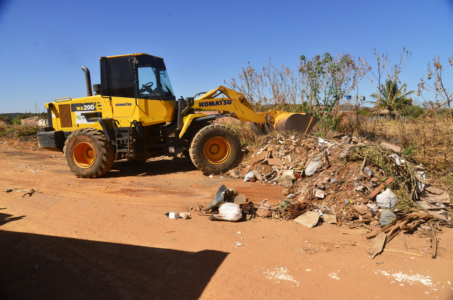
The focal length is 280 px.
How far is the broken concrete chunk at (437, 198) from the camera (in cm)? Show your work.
Opposite edges: (429, 197), (449, 196)
Real size ~ 35.8 cm
Size in pixels = sqrt((449 - 429)**2 + (197 - 196)**2) = 20 px
Depth = focal length * real size / size in pixels = 280 * 35.8 / 20 = 501.2 cm
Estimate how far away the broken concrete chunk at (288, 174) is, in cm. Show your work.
Opposite edges: (280, 177), (295, 178)
Real size ~ 37.1 cm
Size in pixels = sqrt((295 - 280)**2 + (178 - 177)**2) = 15 px
Depth = focal length * real size / size in pixels = 280 * 37.1 / 15 = 692.5 cm
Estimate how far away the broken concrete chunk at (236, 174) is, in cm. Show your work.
Opposite edges: (229, 174), (241, 174)
Real size ~ 33.0 cm
Size in pixels = 241 - 229 = 12 px
Depth = focal length * real size / size in pixels = 280 * 33.0 / 12 = 770.0 cm
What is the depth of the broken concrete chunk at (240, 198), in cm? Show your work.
Opposite edges: (233, 199), (246, 199)
Real size ~ 23.9 cm
Size in pixels = 246 - 233 = 13 px
Depth = focal length * real size / size in pixels = 280 * 23.9 / 13 = 514.8 cm
